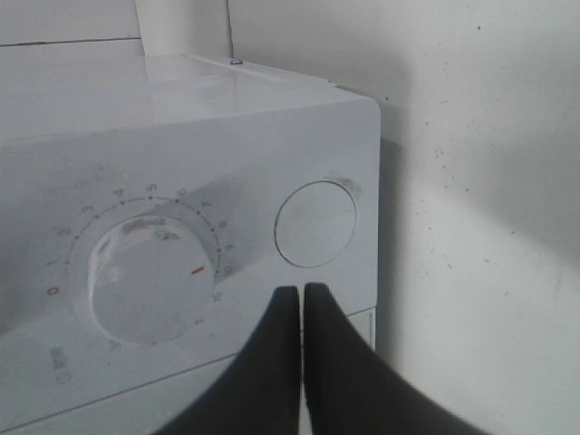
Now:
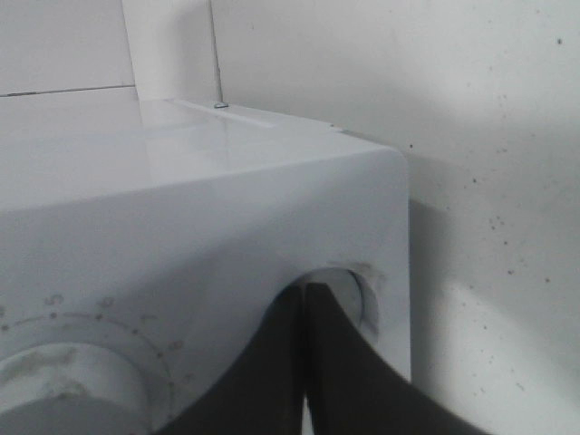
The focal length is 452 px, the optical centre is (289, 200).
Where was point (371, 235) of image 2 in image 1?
[353, 159]
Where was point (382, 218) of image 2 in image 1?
[361, 148]
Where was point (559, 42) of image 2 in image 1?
[479, 28]
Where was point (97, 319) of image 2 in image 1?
[176, 202]
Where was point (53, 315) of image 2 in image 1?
[150, 197]
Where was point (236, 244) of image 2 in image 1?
[262, 159]
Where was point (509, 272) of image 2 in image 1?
[445, 186]
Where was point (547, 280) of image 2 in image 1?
[466, 188]
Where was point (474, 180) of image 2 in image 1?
[426, 123]
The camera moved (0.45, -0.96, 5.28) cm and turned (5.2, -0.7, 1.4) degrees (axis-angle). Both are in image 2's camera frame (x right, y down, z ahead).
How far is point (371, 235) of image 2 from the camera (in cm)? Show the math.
Match in image 1: (353, 159)
Lens distortion: small
Without the rotation = (353, 159) rotated by (-5.2, 0.7, -1.4) degrees = (358, 198)
Parallax in y = 198 - 235 = -37 px
Pixels from centre = 198 - 200 = -2 px
Depth = (focal length · move down - pixels from centre · move ahead) / parallax = (452 · (-0.96) - (-2) · 5.28) / (-37) = (-433.92 - (-10.56)) / (-37) = -423.36 / (-37) = 11.4 cm
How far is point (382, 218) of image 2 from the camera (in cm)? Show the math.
Match in image 1: (361, 148)
Lens distortion: small
Without the rotation = (361, 148) rotated by (-5.2, 0.7, -1.4) degrees = (365, 187)
Parallax in y = 187 - 218 = -31 px
Pixels from centre = 187 - 200 = -13 px
Depth = (focal length · move down - pixels from centre · move ahead) / parallax = (452 · (-0.96) - (-13) · 5.28) / (-31) = (-433.92 - (-68.64)) / (-31) = -365.28 / (-31) = 11.8 cm
